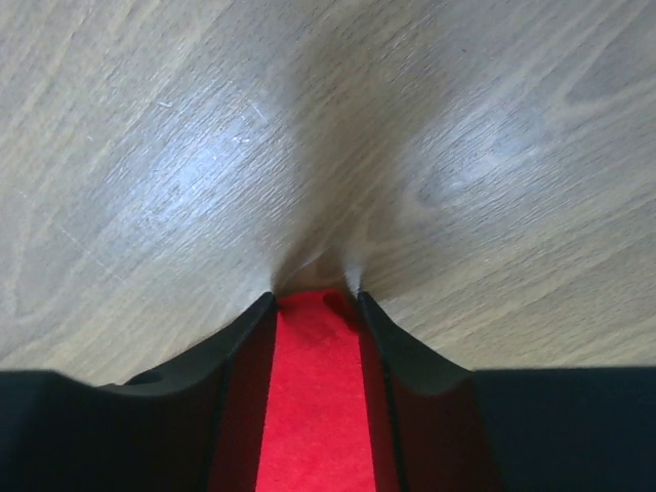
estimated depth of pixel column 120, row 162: 131 millimetres
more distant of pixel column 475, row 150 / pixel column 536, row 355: Pixel column 536, row 355
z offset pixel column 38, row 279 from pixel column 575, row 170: 36 millimetres
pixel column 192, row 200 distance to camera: 136 millimetres
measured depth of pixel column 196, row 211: 138 millimetres
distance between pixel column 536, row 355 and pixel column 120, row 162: 168 millimetres
